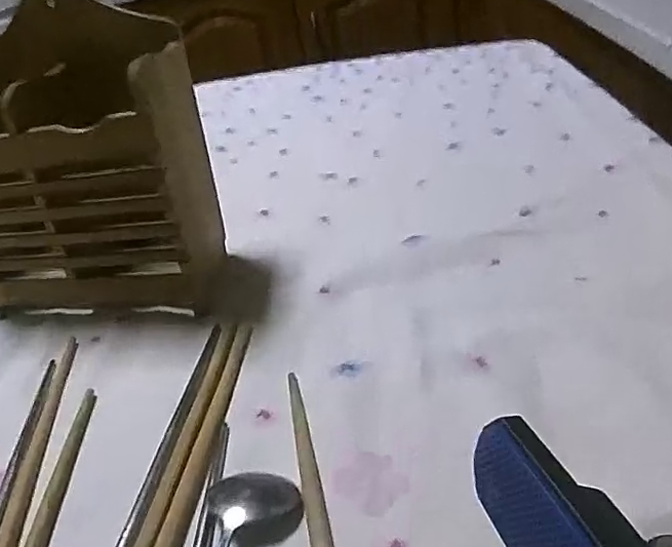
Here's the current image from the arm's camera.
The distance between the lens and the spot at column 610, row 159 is 0.404 m.
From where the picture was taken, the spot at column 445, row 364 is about 0.279 m away.
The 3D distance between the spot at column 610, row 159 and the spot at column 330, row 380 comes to 0.261 m.
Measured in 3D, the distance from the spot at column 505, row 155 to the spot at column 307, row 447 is 0.272 m.
